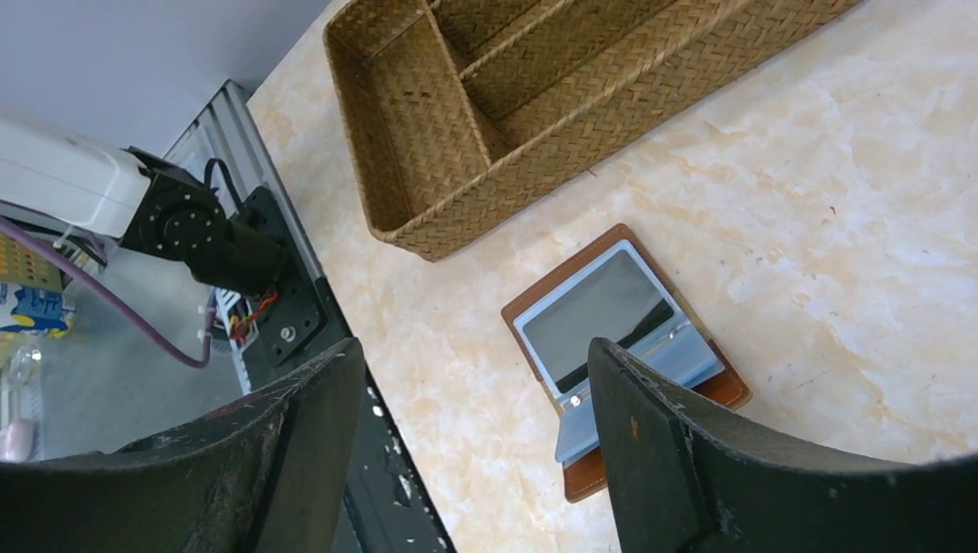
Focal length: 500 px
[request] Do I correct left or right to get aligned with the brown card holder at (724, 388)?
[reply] Pretty sure it's right.
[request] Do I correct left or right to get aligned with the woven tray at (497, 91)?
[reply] Pretty sure it's right.
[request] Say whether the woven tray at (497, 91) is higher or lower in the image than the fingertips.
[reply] The woven tray at (497, 91) is higher in the image.
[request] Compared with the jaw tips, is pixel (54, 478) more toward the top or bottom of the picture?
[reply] Pixel (54, 478) is closer to the bottom edge than the jaw tips.
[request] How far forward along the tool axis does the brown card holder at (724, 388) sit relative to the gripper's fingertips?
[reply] Still 4.2 cm.
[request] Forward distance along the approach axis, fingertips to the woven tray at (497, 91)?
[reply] 26.6 cm from the fingertips.
